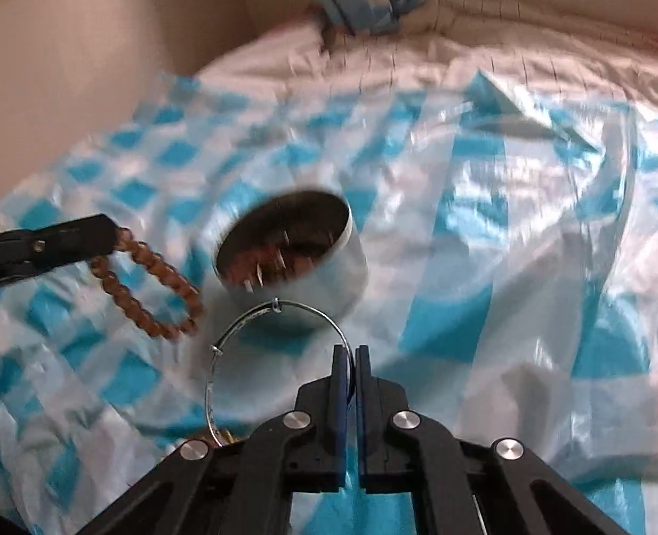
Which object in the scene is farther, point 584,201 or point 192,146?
point 192,146

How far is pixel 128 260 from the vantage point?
0.331 metres

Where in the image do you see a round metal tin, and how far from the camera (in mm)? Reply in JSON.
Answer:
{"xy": [296, 260], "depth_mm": 231}

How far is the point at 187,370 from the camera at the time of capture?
8.27 inches

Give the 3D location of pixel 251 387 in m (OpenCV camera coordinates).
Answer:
(-0.048, 0.073, 0.188)

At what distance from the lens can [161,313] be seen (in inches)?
10.04

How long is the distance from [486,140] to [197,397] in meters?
0.357

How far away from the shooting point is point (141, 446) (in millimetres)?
169

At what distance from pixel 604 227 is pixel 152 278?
37.4cm

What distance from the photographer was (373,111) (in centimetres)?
44.6

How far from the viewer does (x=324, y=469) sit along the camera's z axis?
0.209 feet

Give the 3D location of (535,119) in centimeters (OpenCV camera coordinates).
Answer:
(23.6, -17.5, 29.8)

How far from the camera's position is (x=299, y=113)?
491 millimetres

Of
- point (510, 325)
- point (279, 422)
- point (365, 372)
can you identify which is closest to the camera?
point (279, 422)

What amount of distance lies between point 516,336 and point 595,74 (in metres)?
0.566

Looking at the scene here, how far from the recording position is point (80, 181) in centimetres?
36.9

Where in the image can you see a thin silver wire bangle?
(263,310)

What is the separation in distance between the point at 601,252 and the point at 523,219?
0.075 metres

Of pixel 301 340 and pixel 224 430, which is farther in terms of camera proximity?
pixel 301 340
